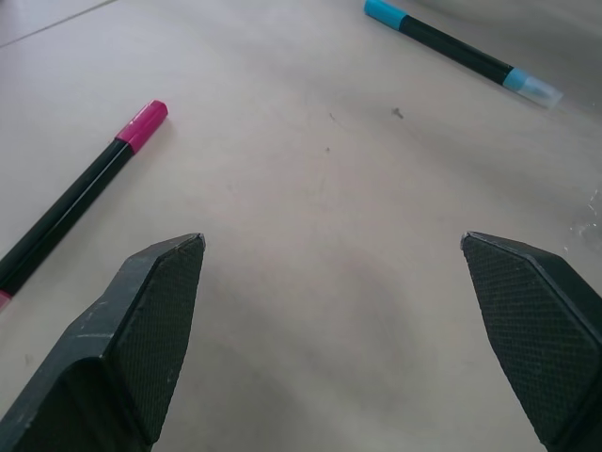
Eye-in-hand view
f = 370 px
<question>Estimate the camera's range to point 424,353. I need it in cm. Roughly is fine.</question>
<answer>around 14 cm</answer>
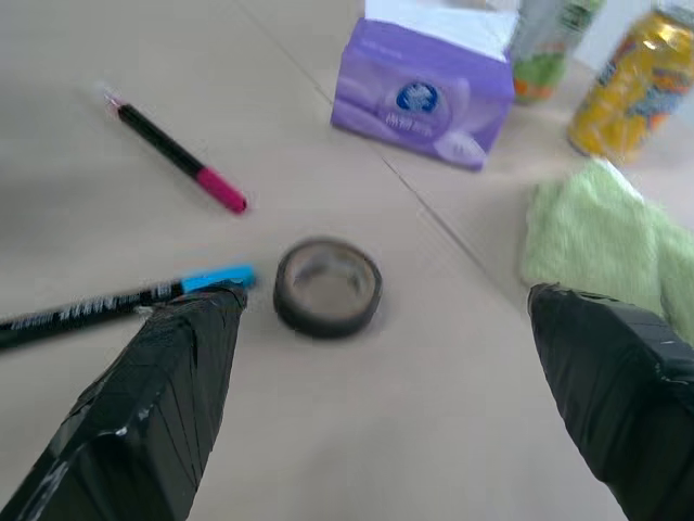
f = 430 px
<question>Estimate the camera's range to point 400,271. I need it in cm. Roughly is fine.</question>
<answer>around 24 cm</answer>
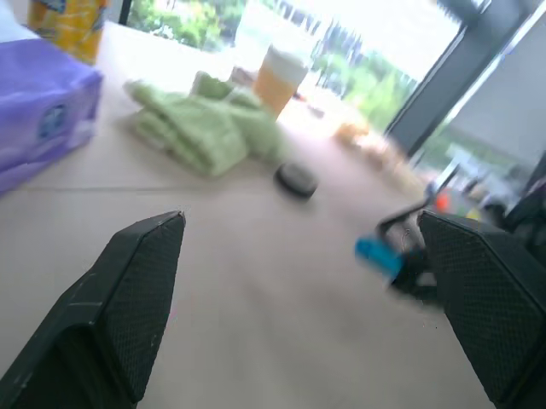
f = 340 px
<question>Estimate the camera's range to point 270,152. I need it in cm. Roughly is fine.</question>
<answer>around 40 cm</answer>
